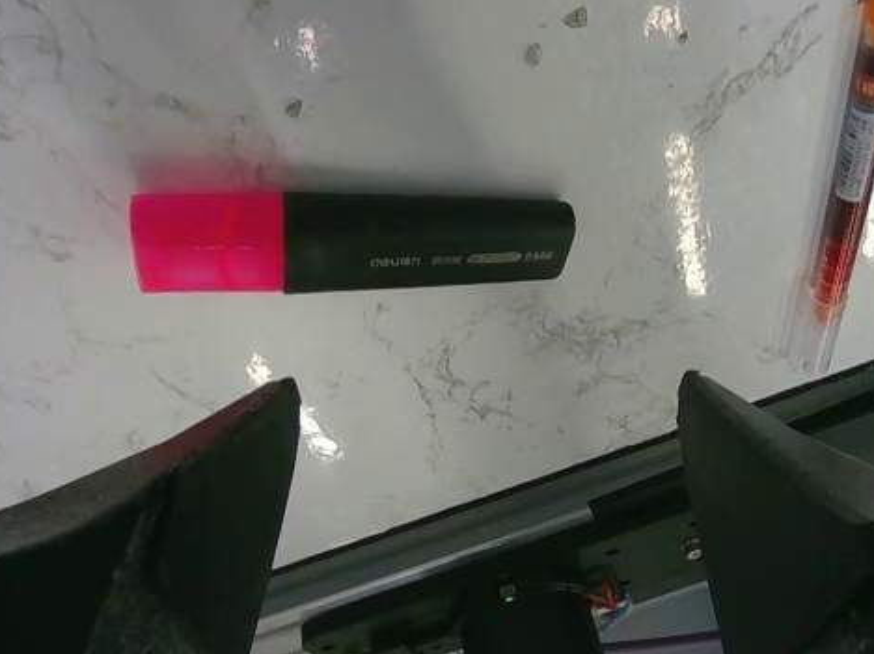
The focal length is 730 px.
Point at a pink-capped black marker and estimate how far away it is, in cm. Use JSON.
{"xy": [198, 241], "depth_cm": 16.2}
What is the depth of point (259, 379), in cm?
21.9
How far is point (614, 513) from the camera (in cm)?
32.4
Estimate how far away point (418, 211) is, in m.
0.175
